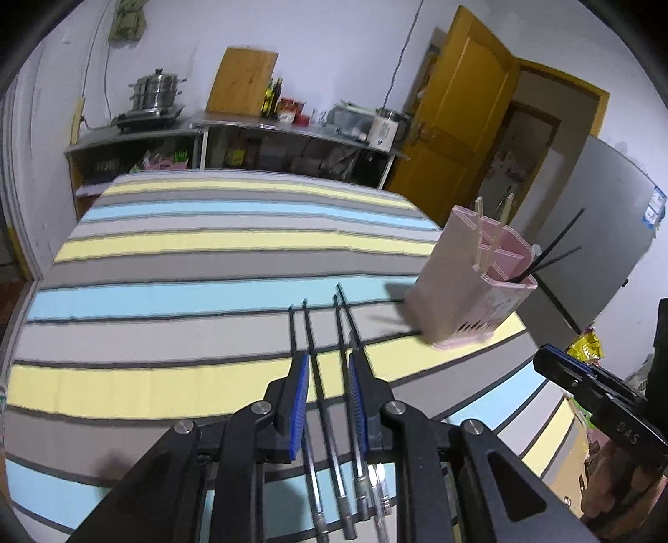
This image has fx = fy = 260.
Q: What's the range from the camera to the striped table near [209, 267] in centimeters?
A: About 27.8 centimeters.
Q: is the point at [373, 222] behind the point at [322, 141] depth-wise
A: no
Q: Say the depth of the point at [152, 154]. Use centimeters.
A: That's 87.2 centimeters.
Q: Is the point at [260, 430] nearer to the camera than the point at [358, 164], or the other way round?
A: The point at [260, 430] is in front.
